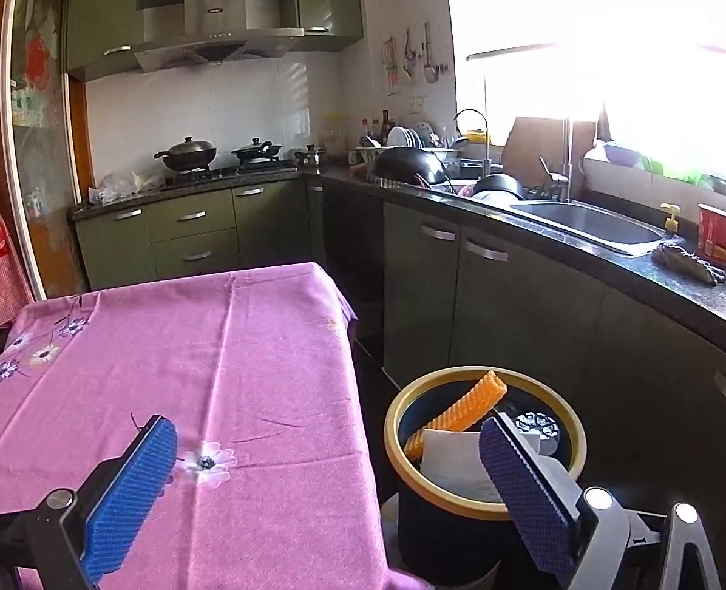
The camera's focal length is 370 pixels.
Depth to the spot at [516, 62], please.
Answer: About 122.2 cm
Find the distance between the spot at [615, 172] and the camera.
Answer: About 91.3 cm
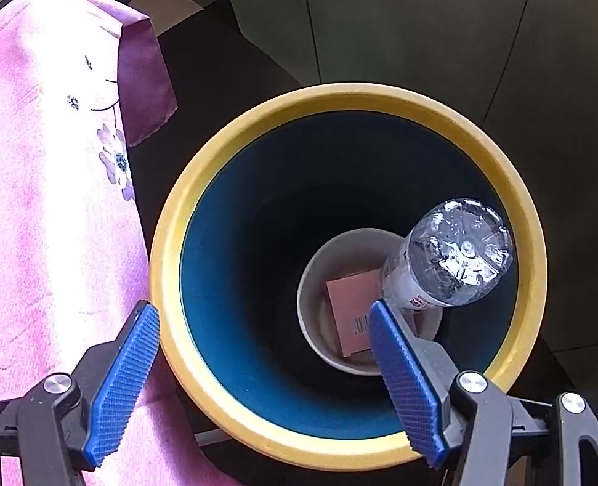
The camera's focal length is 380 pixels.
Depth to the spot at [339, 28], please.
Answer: About 62.3 cm
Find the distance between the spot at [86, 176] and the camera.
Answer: About 20.6 cm
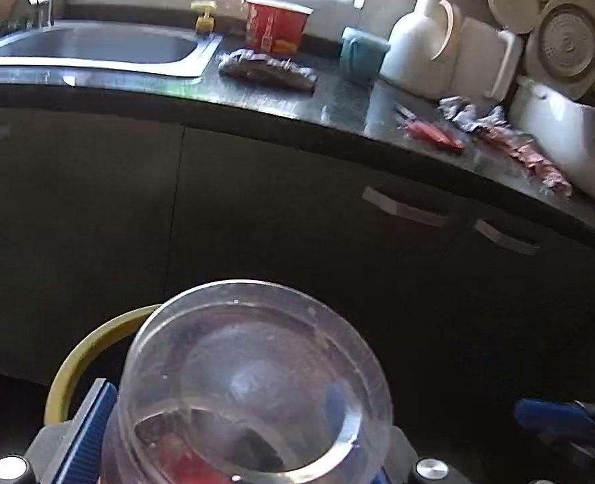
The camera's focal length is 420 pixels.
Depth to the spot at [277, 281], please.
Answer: About 61.9 cm
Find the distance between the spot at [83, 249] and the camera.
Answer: About 56.3 cm
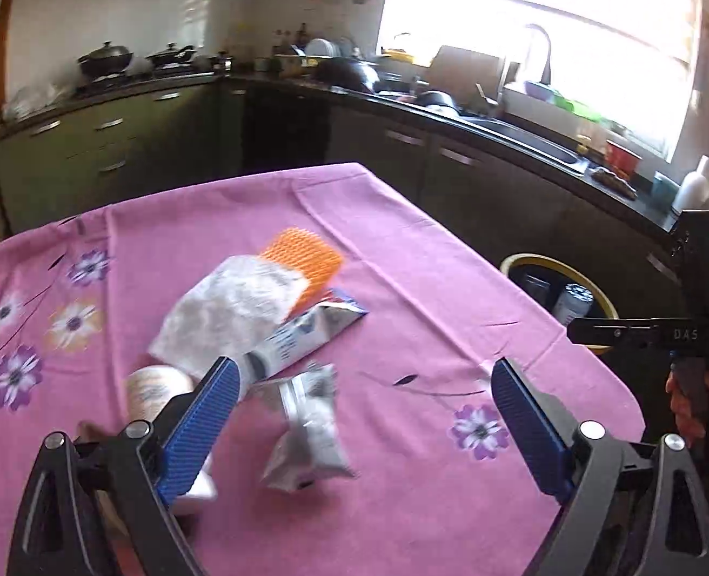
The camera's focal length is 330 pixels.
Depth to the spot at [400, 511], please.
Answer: About 16.9 cm
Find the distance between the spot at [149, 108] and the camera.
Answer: About 122.4 cm
